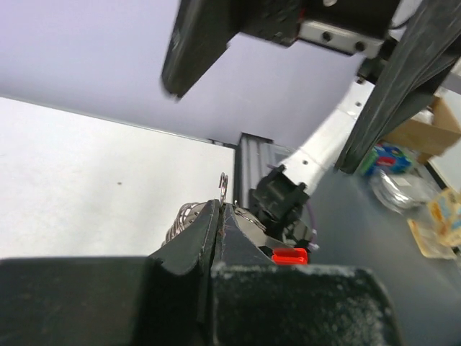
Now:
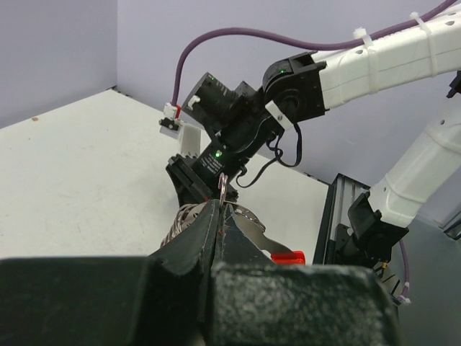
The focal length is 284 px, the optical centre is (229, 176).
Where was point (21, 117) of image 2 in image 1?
out of view
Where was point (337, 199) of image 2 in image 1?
[244, 160]
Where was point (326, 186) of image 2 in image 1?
[231, 150]
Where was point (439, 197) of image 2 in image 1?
hidden
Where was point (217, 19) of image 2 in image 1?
out of view
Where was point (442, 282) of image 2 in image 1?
[341, 217]
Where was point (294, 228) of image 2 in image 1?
hidden
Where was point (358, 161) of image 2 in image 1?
[257, 117]
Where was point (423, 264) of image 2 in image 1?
[325, 205]
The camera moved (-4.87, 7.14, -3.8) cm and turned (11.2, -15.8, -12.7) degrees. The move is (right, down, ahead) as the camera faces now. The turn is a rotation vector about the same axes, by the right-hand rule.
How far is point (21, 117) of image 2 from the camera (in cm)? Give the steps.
In image 1: out of view, so can't triangulate
Depth by eye ≈ 63.7 cm
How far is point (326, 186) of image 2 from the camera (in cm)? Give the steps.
In image 1: (231, 150)
Lens distortion: small
Corrected for the turn = (231, 150) rotated by (-11.2, 15.8, 12.7) degrees = (311, 216)
Shift in y = 216 - 186 = 30 px
Pixels from centre = 216 - 176 = 40 px
Depth = (focal length × move down - pixels from centre × move ahead) / shift = (284 × 7.14 - 40 × (-3.8)) / 30 = (2027.76 - (-152)) / 30 = 2179.76 / 30 = 72.7 cm
